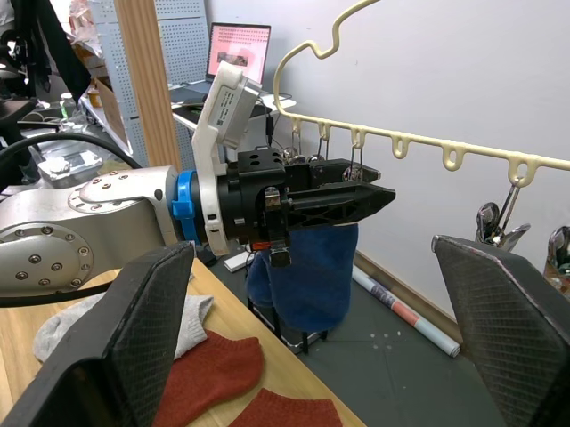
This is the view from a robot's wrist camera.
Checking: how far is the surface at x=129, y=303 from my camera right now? 6.6 cm.
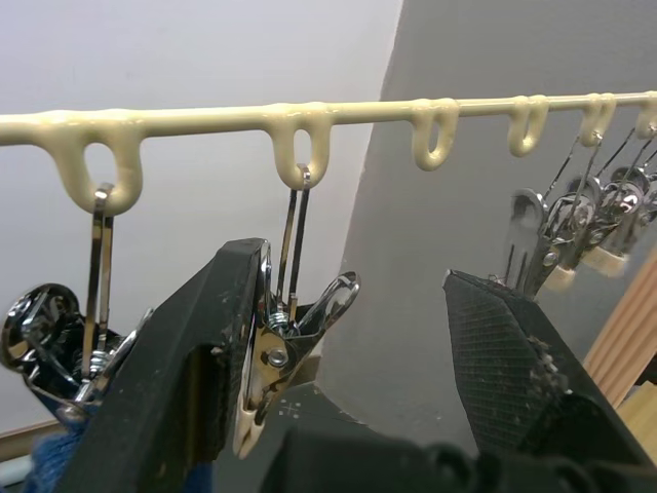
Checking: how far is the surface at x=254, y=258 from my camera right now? 9.1 cm.
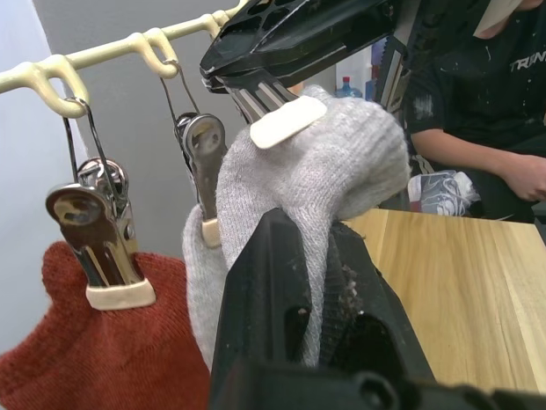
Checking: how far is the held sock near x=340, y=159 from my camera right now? 8.0 cm.
